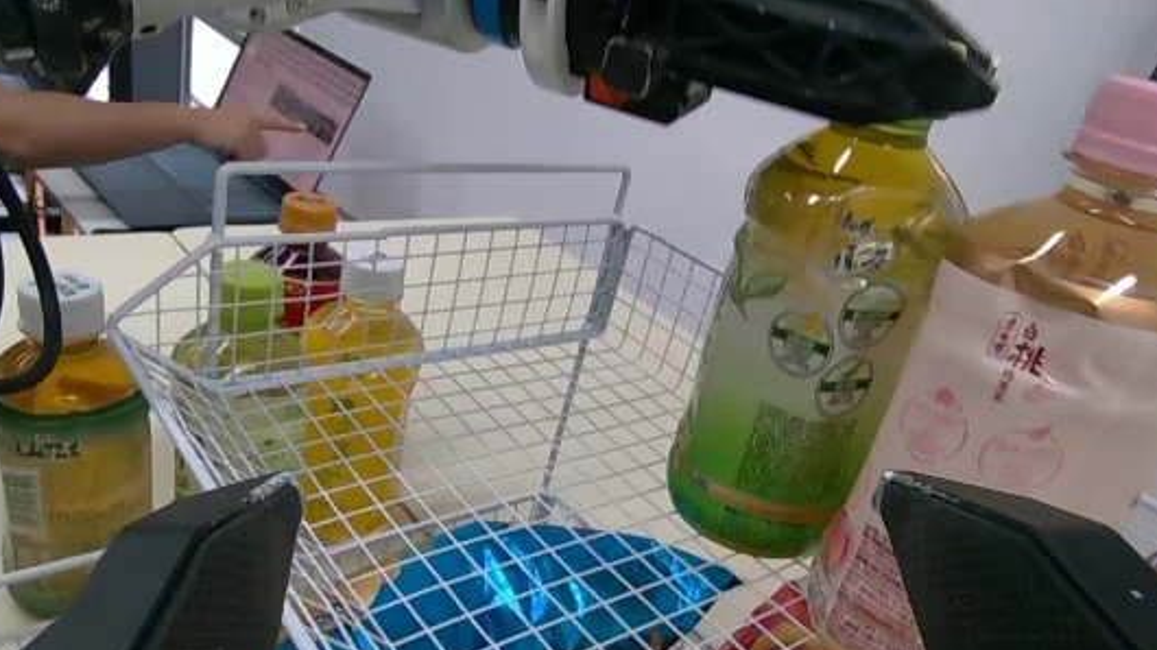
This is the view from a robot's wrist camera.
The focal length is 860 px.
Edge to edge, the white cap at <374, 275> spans 0.03 metres.
